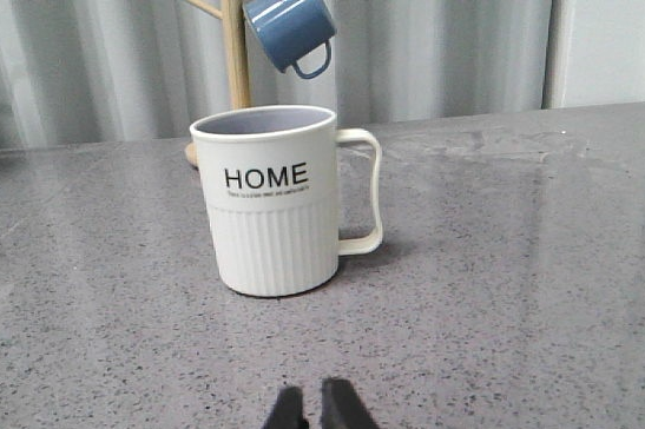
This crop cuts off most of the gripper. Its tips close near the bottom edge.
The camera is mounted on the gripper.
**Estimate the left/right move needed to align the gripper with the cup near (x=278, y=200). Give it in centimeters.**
Left by 1.8cm.

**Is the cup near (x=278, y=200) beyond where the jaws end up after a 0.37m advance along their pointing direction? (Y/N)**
N.

